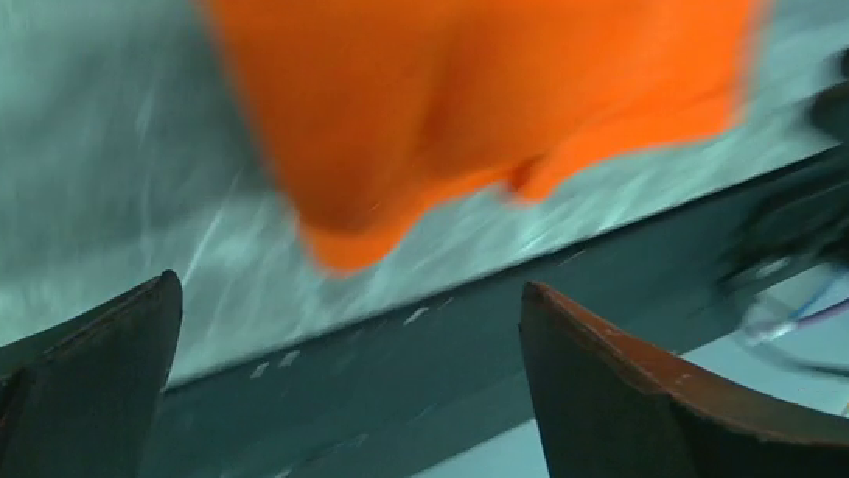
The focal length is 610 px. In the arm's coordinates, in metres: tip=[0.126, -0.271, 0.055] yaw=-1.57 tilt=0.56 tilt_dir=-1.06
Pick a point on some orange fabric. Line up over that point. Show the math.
Orange fabric: pixel (448, 21)
Where the gripper would land: (297, 223)
Gap right in the picture ≈ 0.041 m
Gap up in the picture ≈ 0.053 m
Picture right, in the arm's axes = (cos(yaw), sin(yaw)) = (cos(-1.57), sin(-1.57)) = (0.001, -1.000)
Picture up, in the arm's axes = (-sin(yaw), cos(yaw)) = (1.000, 0.001)
Move = gap right × picture right + gap up × picture up = 0.041 × (0.001, -1.000) + 0.053 × (1.000, 0.001) = (0.053, -0.041) m
Target = tip + move = (0.126, -0.271) + (0.053, -0.041) = (0.179, -0.312) m
Length of the move = √(0.053² + (-0.041)²) = 0.067 m
Lined up before moving (within 0.02 m)? 0.067 ≥ 0.02, so no
